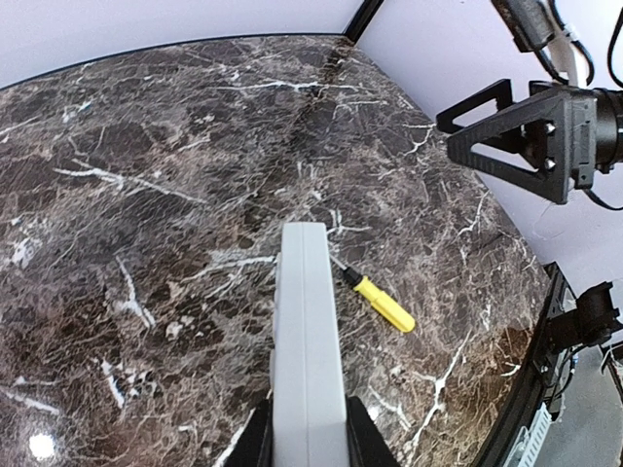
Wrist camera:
Query: Which one's further back, the surface at 418,146 or the surface at 523,445?
(a) the surface at 523,445
(b) the surface at 418,146
Result: b
Query: Which is the far one, the surface at 256,98 or the surface at 299,440?
(a) the surface at 299,440
(b) the surface at 256,98
Result: b
Query: Estimate, in the real 3D scene, the distance from the surface at 418,146 to the surface at 178,318.
(a) 91 cm
(b) 48 cm
Result: b
